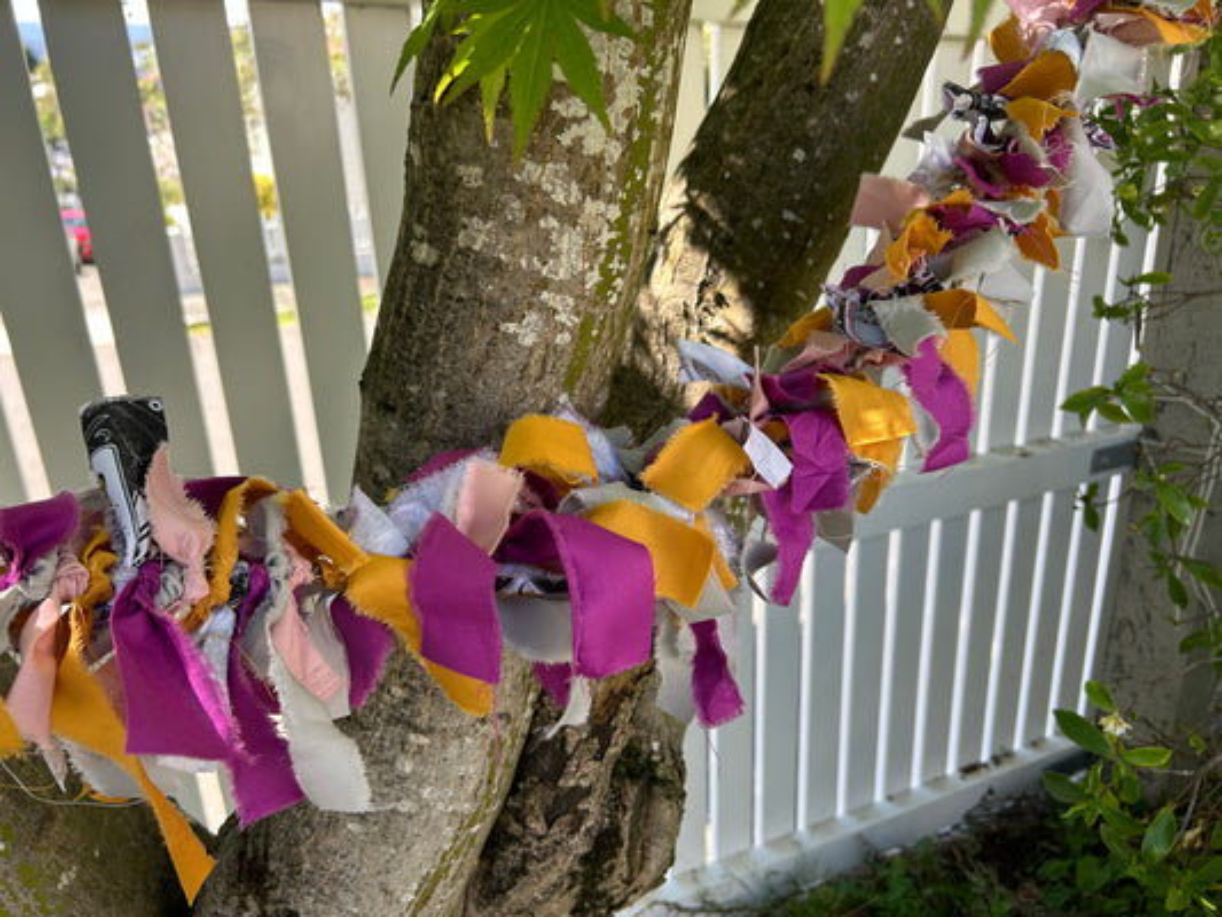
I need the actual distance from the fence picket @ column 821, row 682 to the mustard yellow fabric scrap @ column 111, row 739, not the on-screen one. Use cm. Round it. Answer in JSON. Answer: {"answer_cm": 133}
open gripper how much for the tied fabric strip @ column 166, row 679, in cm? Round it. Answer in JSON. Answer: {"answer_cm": 4}
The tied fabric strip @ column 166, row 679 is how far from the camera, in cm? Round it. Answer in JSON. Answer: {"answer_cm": 59}
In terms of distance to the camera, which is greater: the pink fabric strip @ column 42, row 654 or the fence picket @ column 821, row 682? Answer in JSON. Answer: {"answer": "fence picket"}
